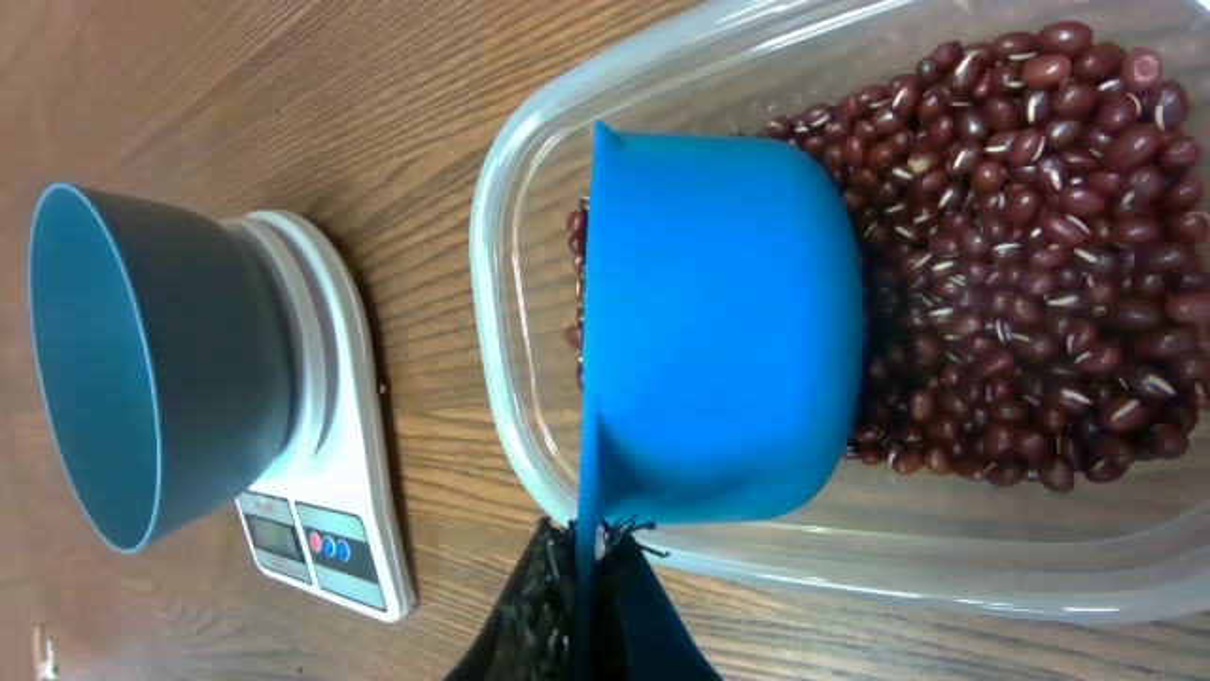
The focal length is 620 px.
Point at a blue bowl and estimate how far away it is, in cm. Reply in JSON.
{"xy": [161, 341], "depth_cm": 22.9}
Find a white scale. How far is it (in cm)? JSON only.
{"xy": [316, 511], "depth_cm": 33.1}
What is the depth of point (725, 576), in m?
0.134
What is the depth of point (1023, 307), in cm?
11.9
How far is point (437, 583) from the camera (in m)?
0.310
